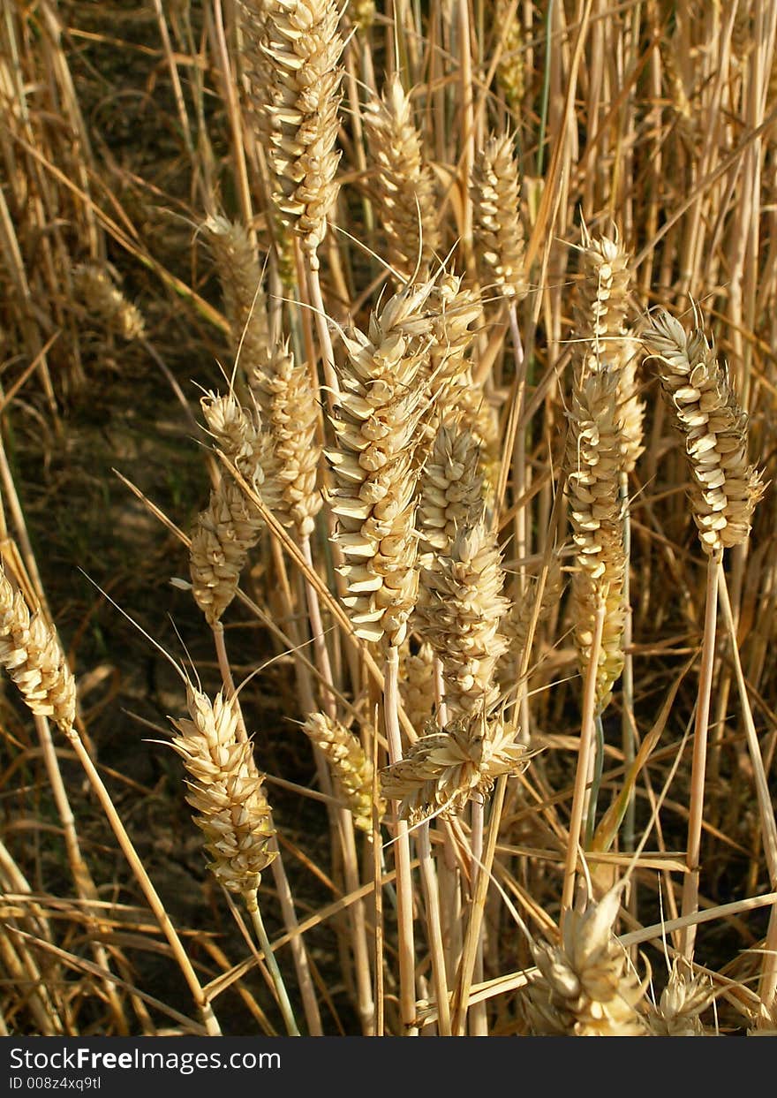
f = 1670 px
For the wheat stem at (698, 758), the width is 3 millimeters.
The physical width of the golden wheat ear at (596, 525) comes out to 13 millimeters.
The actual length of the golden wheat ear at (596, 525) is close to 88 millimeters.
